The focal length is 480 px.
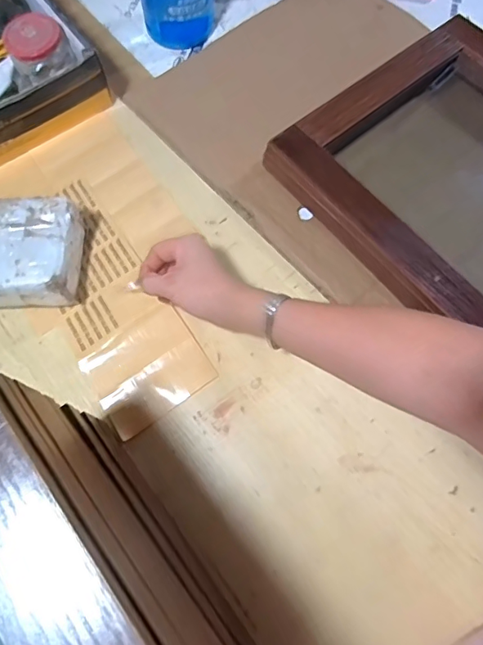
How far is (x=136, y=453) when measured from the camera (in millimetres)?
486

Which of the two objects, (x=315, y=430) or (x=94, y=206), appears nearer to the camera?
(x=315, y=430)

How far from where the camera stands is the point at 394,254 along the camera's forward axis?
19.39 inches

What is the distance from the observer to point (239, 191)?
58.9cm

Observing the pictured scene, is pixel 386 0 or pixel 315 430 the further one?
pixel 386 0

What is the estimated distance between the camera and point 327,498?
46.9 centimetres

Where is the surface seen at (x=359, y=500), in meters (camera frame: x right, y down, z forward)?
(0.105, 0.154, 0.466)

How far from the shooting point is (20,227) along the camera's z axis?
486 millimetres

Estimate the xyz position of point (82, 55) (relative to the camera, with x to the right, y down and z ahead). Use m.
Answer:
(-0.187, -0.312, 0.520)

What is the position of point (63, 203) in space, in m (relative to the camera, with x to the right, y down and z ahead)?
(-0.189, -0.127, 0.496)

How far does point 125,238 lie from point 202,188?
0.111 m

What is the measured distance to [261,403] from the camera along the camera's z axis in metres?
0.499

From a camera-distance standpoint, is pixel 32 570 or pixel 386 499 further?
pixel 386 499

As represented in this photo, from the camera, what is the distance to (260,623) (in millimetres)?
452

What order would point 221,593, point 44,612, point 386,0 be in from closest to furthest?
point 44,612
point 221,593
point 386,0

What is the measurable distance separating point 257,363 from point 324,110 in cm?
30.5

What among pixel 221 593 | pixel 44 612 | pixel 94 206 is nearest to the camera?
pixel 44 612

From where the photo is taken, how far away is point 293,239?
1.867ft

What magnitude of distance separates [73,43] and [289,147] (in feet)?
0.930

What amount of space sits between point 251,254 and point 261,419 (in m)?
0.175

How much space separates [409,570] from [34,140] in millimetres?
619

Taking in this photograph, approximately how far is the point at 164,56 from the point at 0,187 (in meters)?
0.302

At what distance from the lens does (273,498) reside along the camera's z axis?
47.0 centimetres
